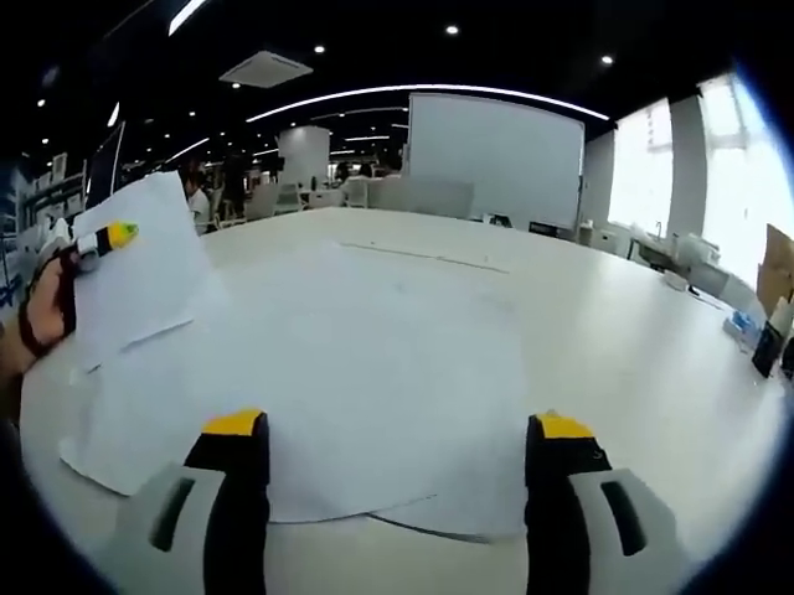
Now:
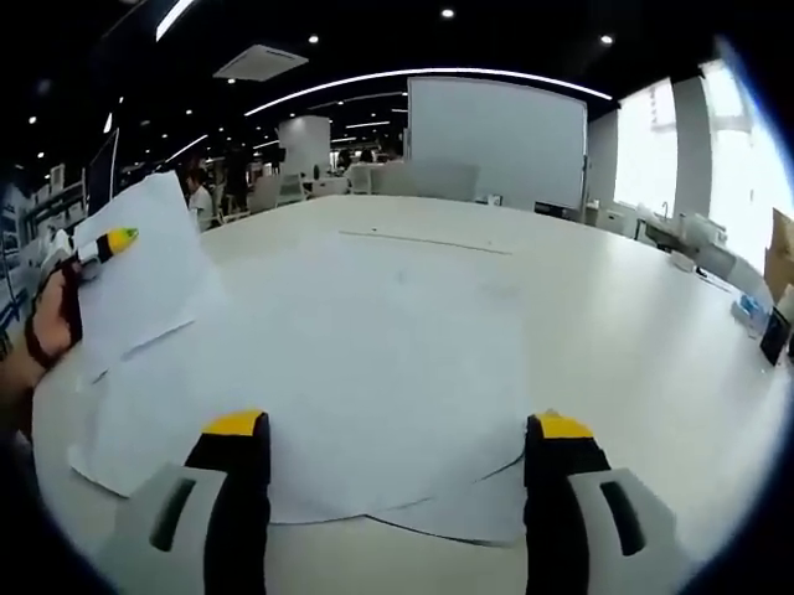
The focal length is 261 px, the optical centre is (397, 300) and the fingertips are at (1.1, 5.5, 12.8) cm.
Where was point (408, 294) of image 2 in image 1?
[406, 305]
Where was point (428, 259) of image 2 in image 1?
[422, 274]
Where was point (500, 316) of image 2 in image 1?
[492, 332]
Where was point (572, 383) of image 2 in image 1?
[565, 397]
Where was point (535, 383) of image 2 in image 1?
[528, 396]
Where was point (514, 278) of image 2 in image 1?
[506, 295]
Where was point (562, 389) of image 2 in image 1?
[558, 398]
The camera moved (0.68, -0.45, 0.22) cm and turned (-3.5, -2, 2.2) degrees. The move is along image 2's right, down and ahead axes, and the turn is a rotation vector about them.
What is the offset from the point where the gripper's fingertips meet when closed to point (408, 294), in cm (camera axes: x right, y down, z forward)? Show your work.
Same point in image 1: (406, 305)
Lens distortion: small
Corrected for the turn = (406, 305) rotated by (3.5, 2, -2.2) degrees = (415, 289)
Disparity in x = 415 - 408 = 7 px, too small to triangulate
Depth ~ 24.8 cm
Right of the camera = (x - centre x) * depth / focal length = (408 - 397) * 24.8 / 261 = 1.0 cm
Down from the camera = (y - centre y) * depth / focal length = (294 - 300) * 24.8 / 261 = -0.6 cm
From the fingertips = (right, down, depth) - fingertips = (1.0, -0.6, 24.8) - (1.1, 5.5, 12.8) = (-0.1, -6.1, 12.0) cm
Is that point where the fingertips would close? no
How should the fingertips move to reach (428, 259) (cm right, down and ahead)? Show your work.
Same point in image 1: (422, 274)
Lens distortion: small
Corrected for the turn = (422, 274) rotated by (3.5, 2, -2.2) degrees = (430, 257)
Disparity in x = 430 - 428 = 2 px, too small to triangulate
Depth ~ 33.6 cm
Right of the camera = (x - centre x) * depth / focal length = (428 - 397) * 33.6 / 261 = 4.0 cm
Down from the camera = (y - centre y) * depth / focal length = (259 - 300) * 33.6 / 261 = -5.3 cm
From the fingertips = (right, down, depth) - fingertips = (4.0, -5.3, 33.6) - (1.1, 5.5, 12.8) = (2.9, -10.8, 20.8) cm
Is that point where the fingertips would close? no
